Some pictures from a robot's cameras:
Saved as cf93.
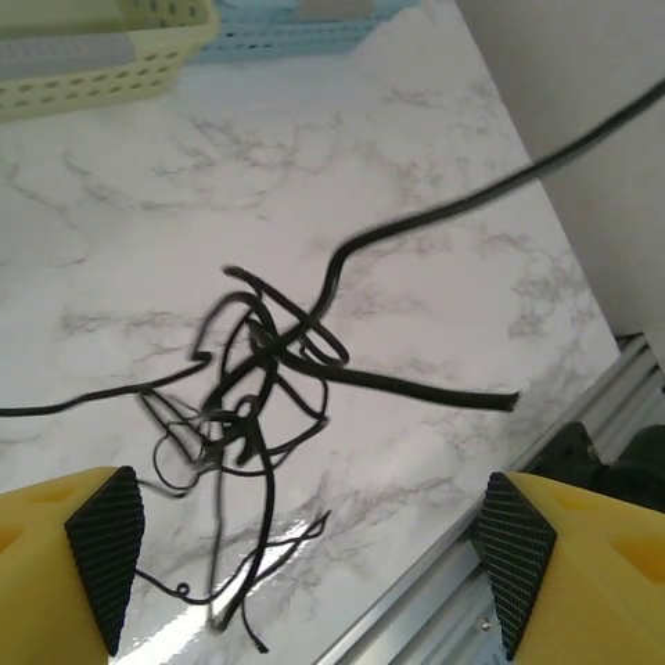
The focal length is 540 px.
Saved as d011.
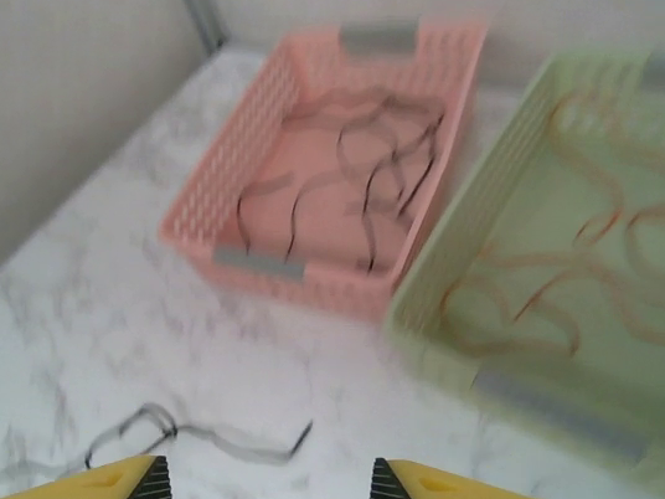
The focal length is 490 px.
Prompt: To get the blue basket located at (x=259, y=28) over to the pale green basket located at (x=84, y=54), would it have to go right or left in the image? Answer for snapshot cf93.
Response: left

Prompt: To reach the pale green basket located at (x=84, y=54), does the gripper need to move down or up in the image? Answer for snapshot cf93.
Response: up

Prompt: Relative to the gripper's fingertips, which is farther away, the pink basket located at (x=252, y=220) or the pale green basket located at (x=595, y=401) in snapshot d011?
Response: pink basket

